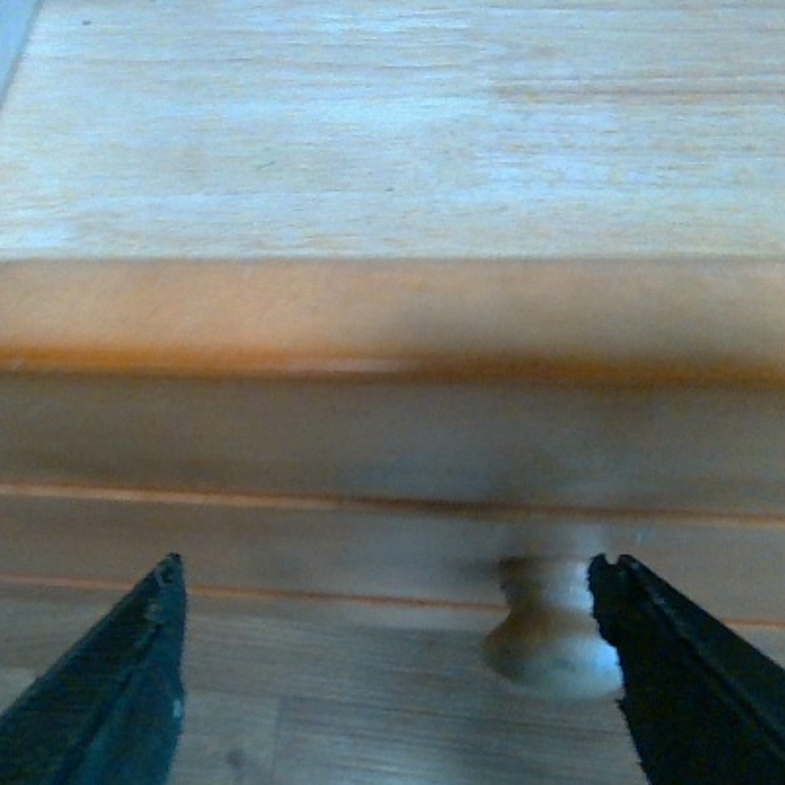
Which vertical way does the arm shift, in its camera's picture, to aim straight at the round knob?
down
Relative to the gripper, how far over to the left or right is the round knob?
right 0.024 m
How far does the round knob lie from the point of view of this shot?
approximately 0.108 m
